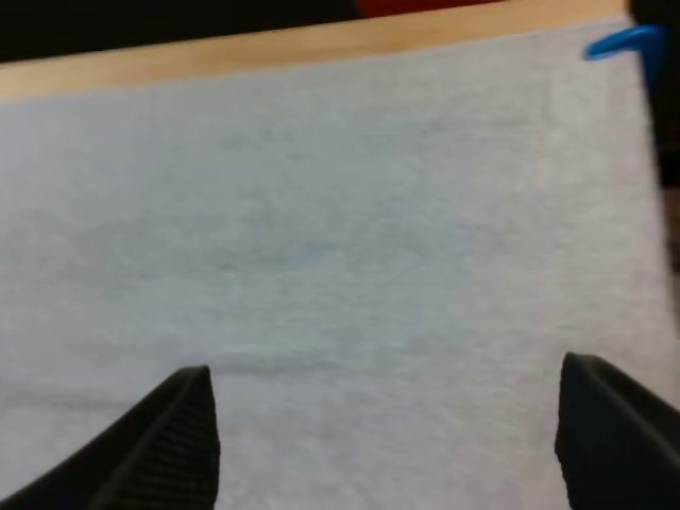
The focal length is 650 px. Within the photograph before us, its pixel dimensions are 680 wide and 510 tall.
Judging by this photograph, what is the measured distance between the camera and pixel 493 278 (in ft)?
1.427

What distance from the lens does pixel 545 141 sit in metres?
0.473

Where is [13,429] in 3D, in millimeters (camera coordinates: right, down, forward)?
(-234, 115, 456)

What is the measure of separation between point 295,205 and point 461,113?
0.480ft

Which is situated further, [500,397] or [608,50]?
[608,50]

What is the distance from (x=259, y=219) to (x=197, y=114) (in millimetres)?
129

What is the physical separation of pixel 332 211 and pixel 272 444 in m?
0.174

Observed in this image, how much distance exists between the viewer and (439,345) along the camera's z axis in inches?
16.64

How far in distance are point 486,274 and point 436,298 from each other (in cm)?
3.7

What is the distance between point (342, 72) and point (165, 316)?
24.7 centimetres

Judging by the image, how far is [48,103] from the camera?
1.978 ft

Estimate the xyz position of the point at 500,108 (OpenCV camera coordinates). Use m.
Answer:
(0.116, -0.119, 0.494)

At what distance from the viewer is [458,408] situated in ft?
1.320

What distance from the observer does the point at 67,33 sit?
67.4 cm

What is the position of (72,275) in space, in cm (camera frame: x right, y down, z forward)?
(-21.4, 0.8, 50.7)

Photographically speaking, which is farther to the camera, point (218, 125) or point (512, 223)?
point (218, 125)

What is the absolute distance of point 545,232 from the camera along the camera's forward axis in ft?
1.451

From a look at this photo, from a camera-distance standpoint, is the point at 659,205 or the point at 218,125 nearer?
the point at 659,205

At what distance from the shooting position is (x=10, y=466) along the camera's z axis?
443mm

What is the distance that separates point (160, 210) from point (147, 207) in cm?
1.3

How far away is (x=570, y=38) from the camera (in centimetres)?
50.8
